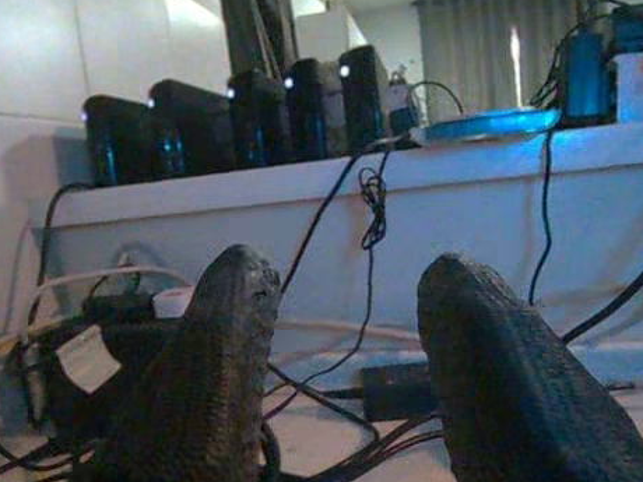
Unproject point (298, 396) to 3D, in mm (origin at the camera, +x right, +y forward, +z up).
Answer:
(-24, 566, -156)

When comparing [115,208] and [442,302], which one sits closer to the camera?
[442,302]

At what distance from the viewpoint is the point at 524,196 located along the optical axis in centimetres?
50.7

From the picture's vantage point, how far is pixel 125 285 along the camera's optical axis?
613 millimetres

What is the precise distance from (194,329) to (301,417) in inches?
18.82

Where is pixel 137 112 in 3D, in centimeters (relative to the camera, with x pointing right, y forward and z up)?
(-22.3, 67.6, 15.5)

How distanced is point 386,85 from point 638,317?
0.341 metres

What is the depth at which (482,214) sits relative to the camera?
51.8cm

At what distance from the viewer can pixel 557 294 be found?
1.668 feet

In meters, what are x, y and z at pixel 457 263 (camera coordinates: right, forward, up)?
(0.022, 0.094, -0.004)

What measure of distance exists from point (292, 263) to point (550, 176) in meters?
0.253

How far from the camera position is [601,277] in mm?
497

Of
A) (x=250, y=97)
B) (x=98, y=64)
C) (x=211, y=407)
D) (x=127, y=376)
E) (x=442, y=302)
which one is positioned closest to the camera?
(x=211, y=407)

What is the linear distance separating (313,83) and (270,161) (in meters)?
0.099

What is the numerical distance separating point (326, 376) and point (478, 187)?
0.766ft

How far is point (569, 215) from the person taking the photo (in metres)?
0.499

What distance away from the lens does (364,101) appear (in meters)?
0.587

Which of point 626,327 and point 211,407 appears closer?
point 211,407

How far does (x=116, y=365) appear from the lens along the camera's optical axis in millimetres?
495

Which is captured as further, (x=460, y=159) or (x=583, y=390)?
(x=460, y=159)

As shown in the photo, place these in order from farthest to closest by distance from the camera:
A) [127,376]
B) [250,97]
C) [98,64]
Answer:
[98,64] > [250,97] > [127,376]

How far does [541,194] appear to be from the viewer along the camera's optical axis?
503 millimetres

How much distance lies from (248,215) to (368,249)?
5.21 inches
